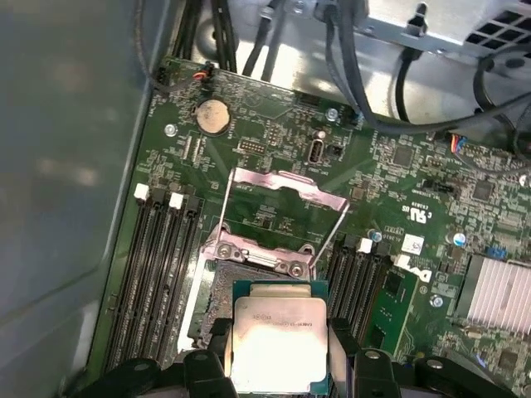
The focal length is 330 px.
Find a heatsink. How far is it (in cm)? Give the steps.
Location: (494, 300)
Opposite edges: (492, 327), (504, 262)
Apparent span = sqrt((504 - 492)^2 + (327 - 262)^2) = 66 px
Physical span: about 4.3 cm
Distance = focal length * physical span / apparent span = 330 * 4.3 / 66 = 21.5 cm
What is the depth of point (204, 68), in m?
0.185
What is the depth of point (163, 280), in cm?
20.6
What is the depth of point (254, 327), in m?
0.152
